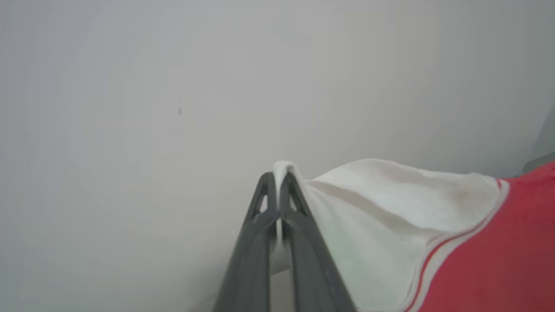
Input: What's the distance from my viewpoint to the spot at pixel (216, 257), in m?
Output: Looks like 0.600 m.
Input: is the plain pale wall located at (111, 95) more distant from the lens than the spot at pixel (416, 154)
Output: No
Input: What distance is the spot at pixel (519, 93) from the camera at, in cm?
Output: Close to 49.1 cm.
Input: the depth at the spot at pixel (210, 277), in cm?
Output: Its depth is about 62.9 cm.
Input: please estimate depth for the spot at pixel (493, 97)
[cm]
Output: I'd say 48.7 cm.
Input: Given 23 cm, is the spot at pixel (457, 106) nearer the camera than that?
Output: No
